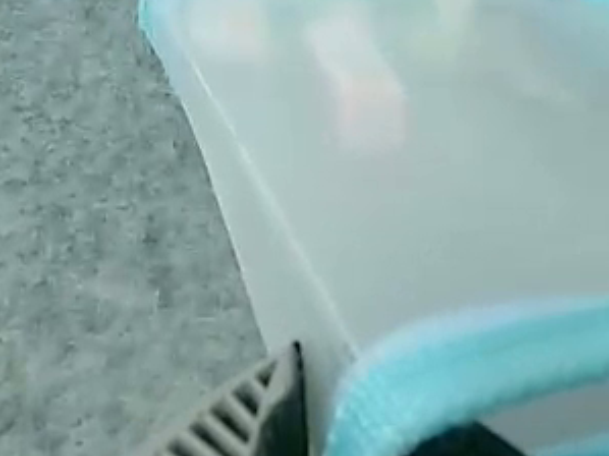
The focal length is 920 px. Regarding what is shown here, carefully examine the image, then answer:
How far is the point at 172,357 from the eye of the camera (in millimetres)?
223

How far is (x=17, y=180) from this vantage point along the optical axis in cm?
26.2

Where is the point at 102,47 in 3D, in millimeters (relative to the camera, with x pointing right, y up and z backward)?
(-61, 55, -291)

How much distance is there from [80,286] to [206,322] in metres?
0.035

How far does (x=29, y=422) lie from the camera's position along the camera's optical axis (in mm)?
217

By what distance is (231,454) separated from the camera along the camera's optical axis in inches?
4.21

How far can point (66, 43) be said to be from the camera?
0.293m

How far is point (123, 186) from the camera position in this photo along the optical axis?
0.257 metres

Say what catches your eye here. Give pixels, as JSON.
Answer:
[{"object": "translucent blue-edged pouch", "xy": [438, 169]}]

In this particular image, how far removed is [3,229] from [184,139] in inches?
2.08

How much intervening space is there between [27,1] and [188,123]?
79mm

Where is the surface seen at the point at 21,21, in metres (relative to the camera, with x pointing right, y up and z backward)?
(-0.088, 0.065, -0.302)

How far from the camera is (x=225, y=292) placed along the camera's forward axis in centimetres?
23.2

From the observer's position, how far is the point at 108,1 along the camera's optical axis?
0.305 m
